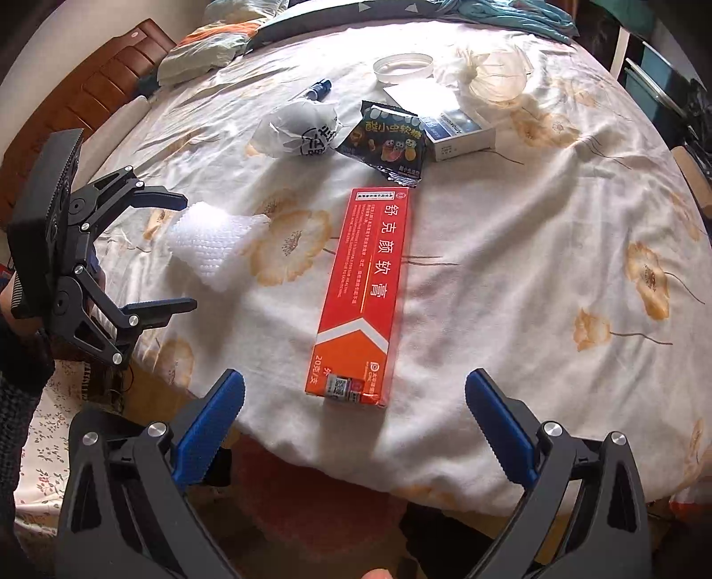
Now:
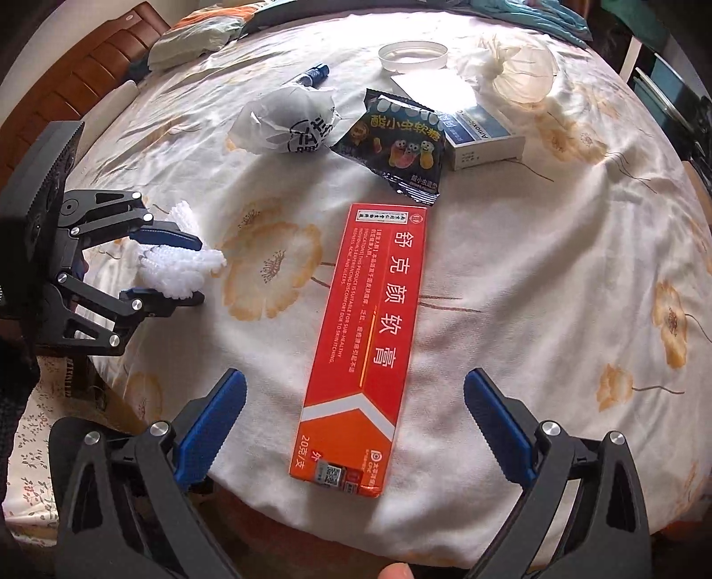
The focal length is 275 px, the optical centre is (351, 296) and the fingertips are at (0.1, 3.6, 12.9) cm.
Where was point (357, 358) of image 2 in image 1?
[358, 292]
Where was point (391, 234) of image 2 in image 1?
[382, 207]
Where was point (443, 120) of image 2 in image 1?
[425, 121]
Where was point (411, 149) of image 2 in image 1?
[398, 146]
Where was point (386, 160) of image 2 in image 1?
[379, 156]
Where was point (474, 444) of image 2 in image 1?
[463, 372]
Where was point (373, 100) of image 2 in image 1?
[367, 110]
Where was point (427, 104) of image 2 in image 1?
[412, 110]
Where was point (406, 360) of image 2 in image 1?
[395, 295]
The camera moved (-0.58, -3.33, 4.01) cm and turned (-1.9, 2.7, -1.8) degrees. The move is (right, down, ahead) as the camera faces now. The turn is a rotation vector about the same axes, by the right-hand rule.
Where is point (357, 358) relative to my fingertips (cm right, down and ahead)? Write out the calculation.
Same point in image 1: (358, 292)
Lens distortion: small
Corrected for the turn = (358, 292) rotated by (1.9, -2.7, 1.8) degrees = (345, 283)
Parallax in y = 283 - 358 = -75 px
Pixels from centre = 283 - 296 = -13 px
Depth = (focal length * move down - pixels from centre * move ahead) / parallax = (275 * (-3.33) - (-13) * 4.01) / (-75) = (-915.75 - (-52.13)) / (-75) = -863.62 / (-75) = 11.5 cm
Right of the camera = (x - centre x) * depth / focal length = (357 - 351) * 11.5 / 275 = 0.3 cm
Down from the camera = (y - centre y) * depth / focal length = (358 - 296) * 11.5 / 275 = 2.6 cm
From the fingertips = (right, down, depth) - fingertips = (0.3, 2.6, 11.5) - (0.1, 3.6, 12.9) = (0.2, -1.0, -1.4) cm
Between the fingers? maybe
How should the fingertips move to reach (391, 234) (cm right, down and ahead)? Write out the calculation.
Same point in image 1: (382, 207)
Lens distortion: too large to triangulate
Depth: about 13.3 cm
Right of the camera = (x - centre x) * depth / focal length = (391 - 351) * 13.3 / 275 = 1.9 cm
Down from the camera = (y - centre y) * depth / focal length = (234 - 296) * 13.3 / 275 = -3.0 cm
From the fingertips = (right, down, depth) - fingertips = (1.9, -3.0, 13.3) - (0.1, 3.6, 12.9) = (1.8, -6.6, 0.4) cm
Between the fingers? no
